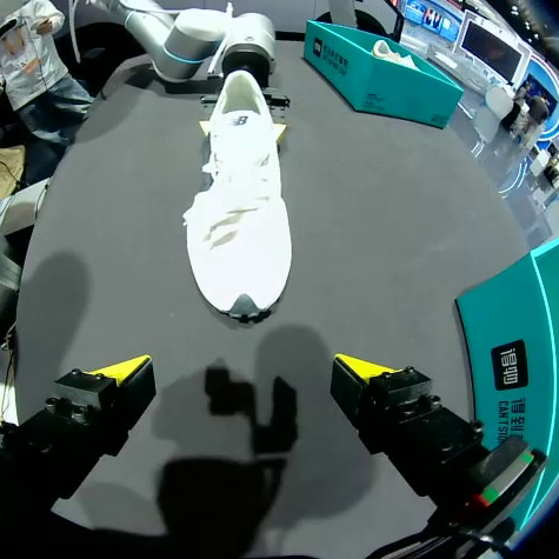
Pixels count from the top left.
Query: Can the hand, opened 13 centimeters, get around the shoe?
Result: yes
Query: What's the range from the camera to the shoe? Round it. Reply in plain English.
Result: Somewhere near 21 centimeters.
